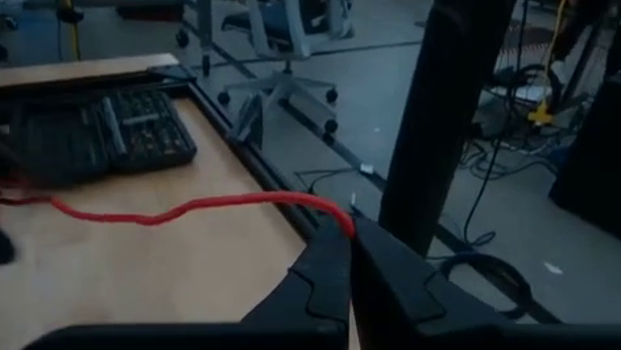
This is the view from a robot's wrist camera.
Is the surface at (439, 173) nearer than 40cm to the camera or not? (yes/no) no
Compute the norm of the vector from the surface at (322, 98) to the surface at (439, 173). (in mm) 1628mm
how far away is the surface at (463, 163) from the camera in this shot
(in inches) That's 81.8in.
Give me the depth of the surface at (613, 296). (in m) Approximately 1.460m.
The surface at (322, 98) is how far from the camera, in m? 2.466m, roughly.
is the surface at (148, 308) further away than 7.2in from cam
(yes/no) yes
